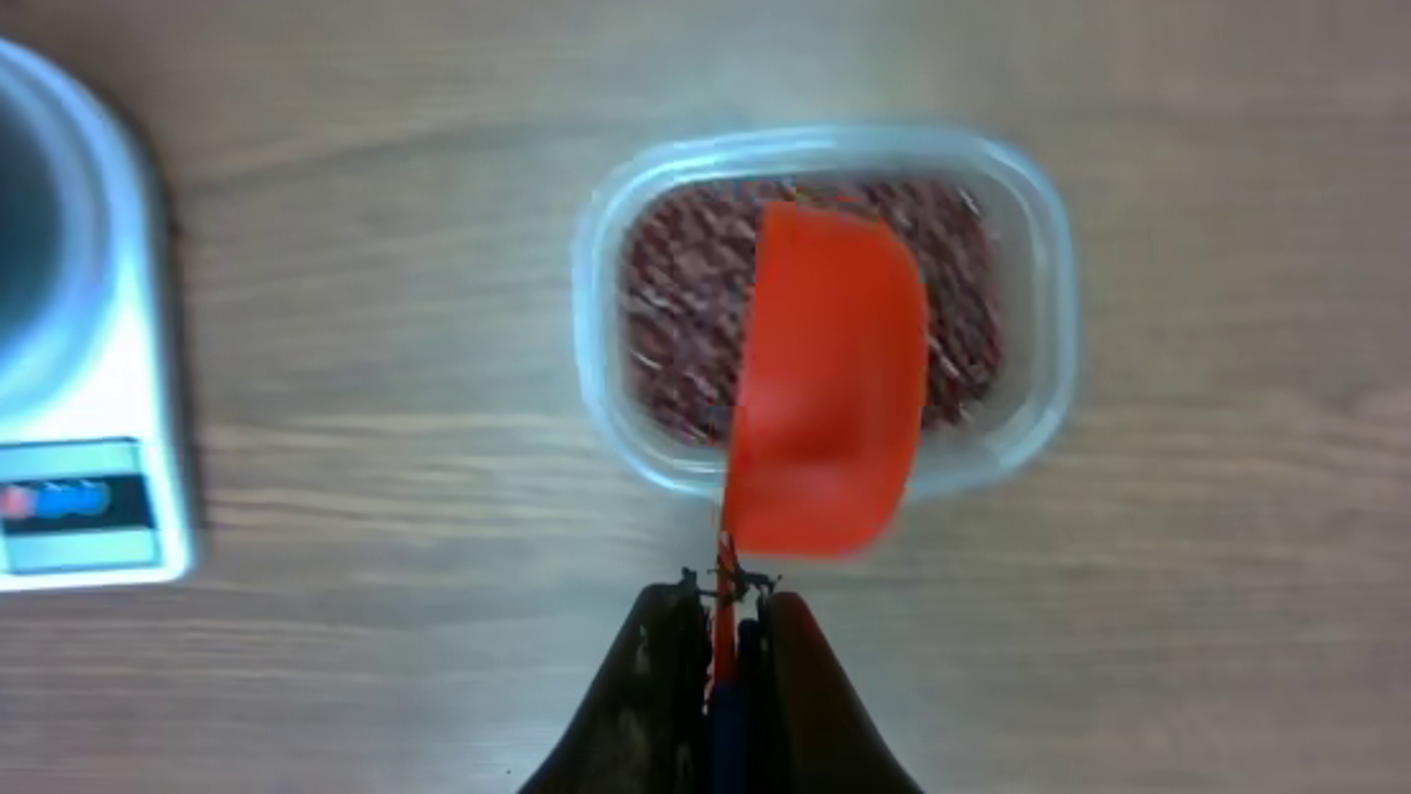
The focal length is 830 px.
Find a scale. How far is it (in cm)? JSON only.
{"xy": [59, 419], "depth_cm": 32.0}
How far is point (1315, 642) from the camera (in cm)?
33.7
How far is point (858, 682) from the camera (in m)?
0.343
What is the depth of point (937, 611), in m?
0.340
